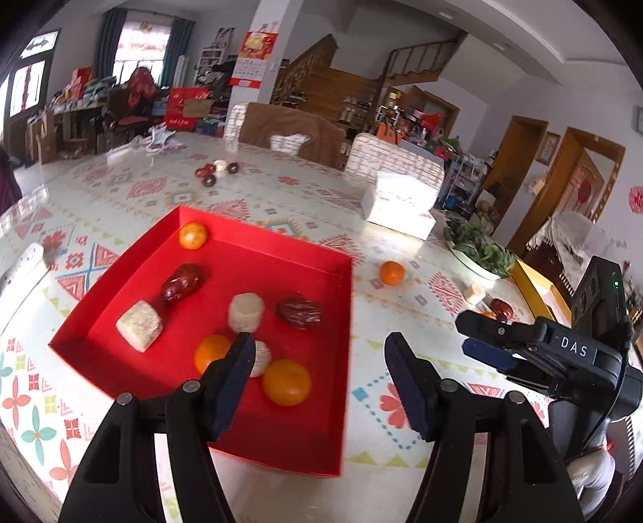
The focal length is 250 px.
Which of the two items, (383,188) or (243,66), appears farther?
(243,66)

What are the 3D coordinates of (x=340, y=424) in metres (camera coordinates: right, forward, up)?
(0.014, 0.146, -0.105)

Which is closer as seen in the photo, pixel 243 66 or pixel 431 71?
pixel 243 66

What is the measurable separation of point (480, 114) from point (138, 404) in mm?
5497

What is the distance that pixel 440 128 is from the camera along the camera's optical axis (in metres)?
2.55

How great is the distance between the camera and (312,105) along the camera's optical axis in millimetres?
3151

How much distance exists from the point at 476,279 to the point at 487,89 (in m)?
4.93

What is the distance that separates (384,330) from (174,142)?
0.75 meters

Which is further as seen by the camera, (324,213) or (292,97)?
(292,97)

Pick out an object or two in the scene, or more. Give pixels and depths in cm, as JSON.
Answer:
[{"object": "loose orange", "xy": [392, 272], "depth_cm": 31.8}, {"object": "red tray", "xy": [257, 439], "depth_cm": 14.3}, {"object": "white tissue box", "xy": [402, 203], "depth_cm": 44.8}]

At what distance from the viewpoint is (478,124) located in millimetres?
3470

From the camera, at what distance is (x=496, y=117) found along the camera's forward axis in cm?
289.8

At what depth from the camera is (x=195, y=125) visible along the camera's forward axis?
2.02m

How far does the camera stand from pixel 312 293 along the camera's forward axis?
0.27m

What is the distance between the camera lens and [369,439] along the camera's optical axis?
0.17 m

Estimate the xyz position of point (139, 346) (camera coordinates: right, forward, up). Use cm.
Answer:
(-13.9, 14.6, -5.7)

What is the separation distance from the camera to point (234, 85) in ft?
6.26

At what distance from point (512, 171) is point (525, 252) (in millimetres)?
1438
